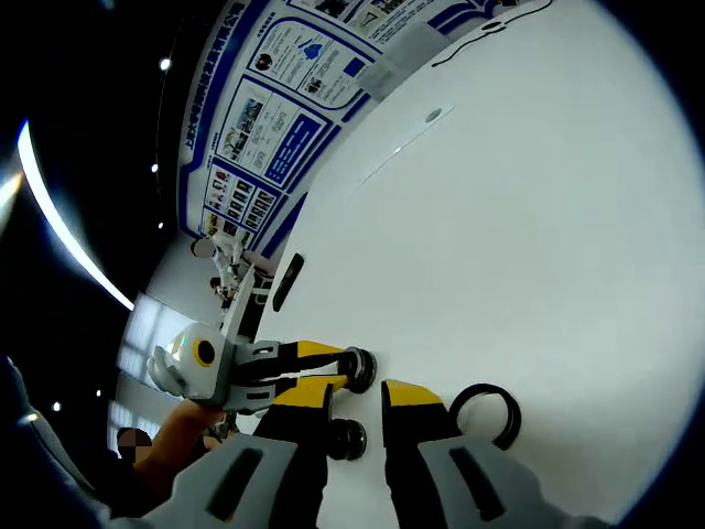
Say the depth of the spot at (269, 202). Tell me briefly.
In this image, the depth of the spot at (269, 202) is roughly 275.2cm.
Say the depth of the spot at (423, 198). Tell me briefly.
In this image, the depth of the spot at (423, 198) is roughly 25.9cm.
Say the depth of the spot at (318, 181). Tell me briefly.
In this image, the depth of the spot at (318, 181) is roughly 92.9cm.
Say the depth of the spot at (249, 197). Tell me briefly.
In this image, the depth of the spot at (249, 197) is roughly 269.5cm.
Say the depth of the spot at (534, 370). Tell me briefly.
In this image, the depth of the spot at (534, 370) is roughly 9.3cm.
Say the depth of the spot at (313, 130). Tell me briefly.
In this image, the depth of the spot at (313, 130) is roughly 192.4cm.
